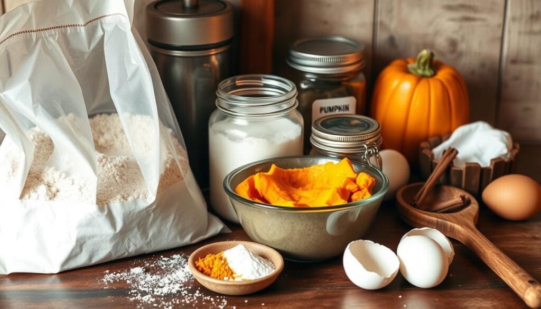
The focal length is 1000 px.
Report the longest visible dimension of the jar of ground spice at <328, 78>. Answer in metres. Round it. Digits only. 0.13
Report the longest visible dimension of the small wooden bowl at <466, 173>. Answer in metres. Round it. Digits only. 0.10
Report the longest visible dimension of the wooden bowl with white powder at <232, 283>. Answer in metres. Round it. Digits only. 0.08
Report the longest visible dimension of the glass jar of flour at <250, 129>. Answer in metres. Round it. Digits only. 0.15
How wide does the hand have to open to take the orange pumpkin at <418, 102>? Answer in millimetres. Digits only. 117
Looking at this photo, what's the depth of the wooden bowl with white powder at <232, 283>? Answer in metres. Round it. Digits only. 0.90
